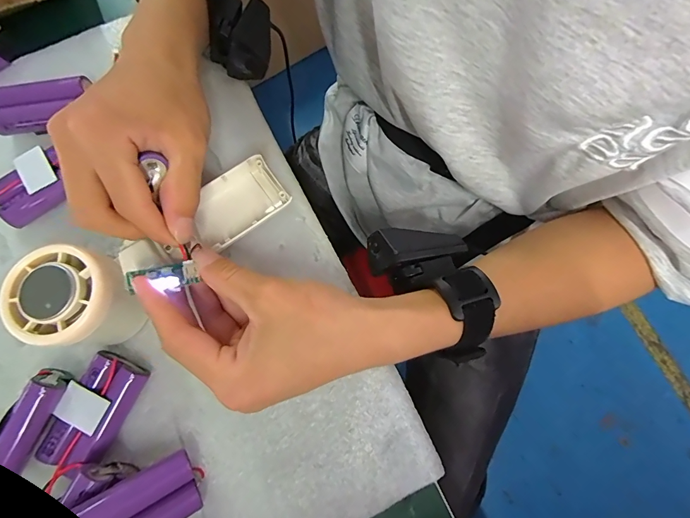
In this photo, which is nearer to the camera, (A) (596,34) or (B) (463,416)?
(A) (596,34)

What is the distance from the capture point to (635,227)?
0.238 m

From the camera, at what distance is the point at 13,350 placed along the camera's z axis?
23.9 centimetres

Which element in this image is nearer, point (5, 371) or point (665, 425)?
point (5, 371)

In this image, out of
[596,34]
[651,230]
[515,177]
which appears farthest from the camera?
[515,177]

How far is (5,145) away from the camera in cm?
27.0

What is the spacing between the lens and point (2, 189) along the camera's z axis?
0.803 ft

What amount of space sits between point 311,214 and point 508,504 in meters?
0.972

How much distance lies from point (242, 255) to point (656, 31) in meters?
0.235

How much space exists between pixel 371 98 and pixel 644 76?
0.199 meters

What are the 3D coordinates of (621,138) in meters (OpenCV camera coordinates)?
(0.148, -0.065, 0.192)

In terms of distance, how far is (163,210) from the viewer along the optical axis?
0.197 m

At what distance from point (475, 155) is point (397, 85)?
82 mm

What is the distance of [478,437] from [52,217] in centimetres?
47.2

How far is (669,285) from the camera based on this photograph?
9.12 inches

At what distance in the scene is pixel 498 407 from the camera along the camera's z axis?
1.415 feet

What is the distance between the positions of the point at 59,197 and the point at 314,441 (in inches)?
9.55

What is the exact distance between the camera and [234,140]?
0.879 ft

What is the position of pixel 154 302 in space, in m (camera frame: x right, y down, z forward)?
(-0.095, 0.021, 0.179)

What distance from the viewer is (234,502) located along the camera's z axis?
214 mm

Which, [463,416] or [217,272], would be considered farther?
[463,416]

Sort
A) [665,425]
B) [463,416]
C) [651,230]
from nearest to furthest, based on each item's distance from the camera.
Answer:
[651,230] → [463,416] → [665,425]

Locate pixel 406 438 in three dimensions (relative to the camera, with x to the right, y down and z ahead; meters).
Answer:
(0.039, 0.113, 0.226)
